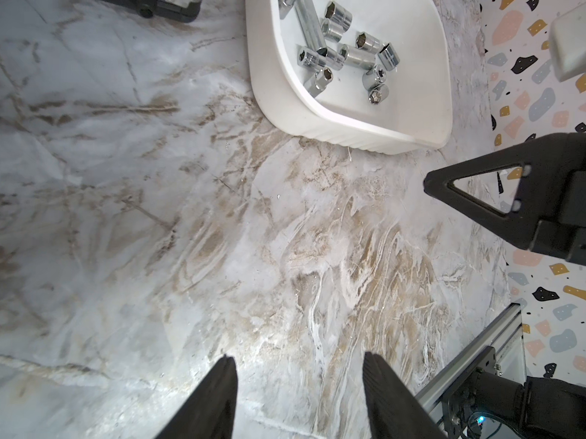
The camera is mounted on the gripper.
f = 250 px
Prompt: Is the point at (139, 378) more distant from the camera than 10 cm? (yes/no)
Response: Yes

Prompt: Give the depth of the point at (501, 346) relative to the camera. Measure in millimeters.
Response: About 487 mm.

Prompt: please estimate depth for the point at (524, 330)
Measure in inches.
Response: Approximately 22.5 in.

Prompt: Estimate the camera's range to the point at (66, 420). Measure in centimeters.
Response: Depth: 13.8 cm.

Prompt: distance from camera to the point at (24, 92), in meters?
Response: About 0.142 m from the camera.

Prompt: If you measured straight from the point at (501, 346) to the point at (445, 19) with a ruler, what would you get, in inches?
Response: Looks like 23.8 in.

